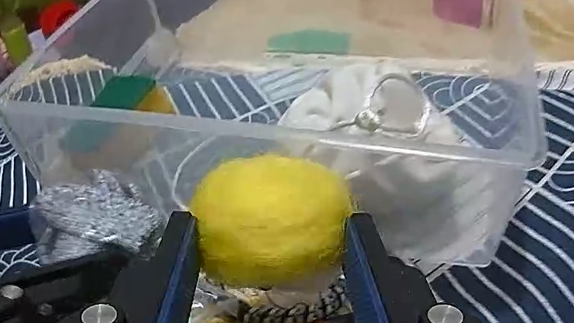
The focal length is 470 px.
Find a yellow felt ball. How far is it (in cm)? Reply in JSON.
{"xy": [273, 218], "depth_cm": 11.0}
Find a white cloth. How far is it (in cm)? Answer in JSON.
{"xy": [357, 104], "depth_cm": 19.8}
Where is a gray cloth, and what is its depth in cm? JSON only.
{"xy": [97, 211], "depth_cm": 18.4}
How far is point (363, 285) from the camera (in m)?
0.091
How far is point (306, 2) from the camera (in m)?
0.299
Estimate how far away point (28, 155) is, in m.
0.242
